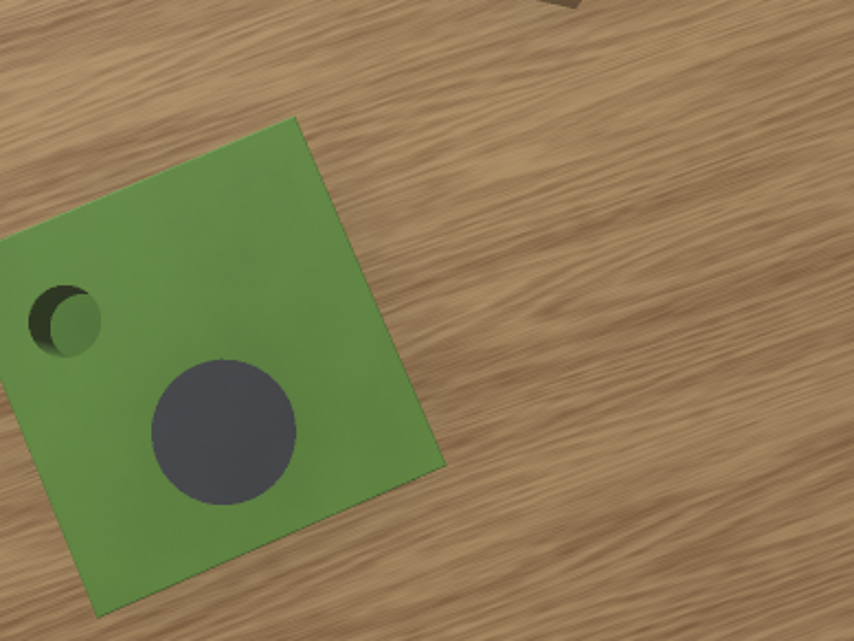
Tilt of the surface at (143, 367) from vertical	90 degrees
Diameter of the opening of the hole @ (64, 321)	2.3 cm
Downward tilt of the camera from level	84 degrees
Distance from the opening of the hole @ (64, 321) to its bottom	4.1 cm
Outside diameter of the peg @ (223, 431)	4.2 cm
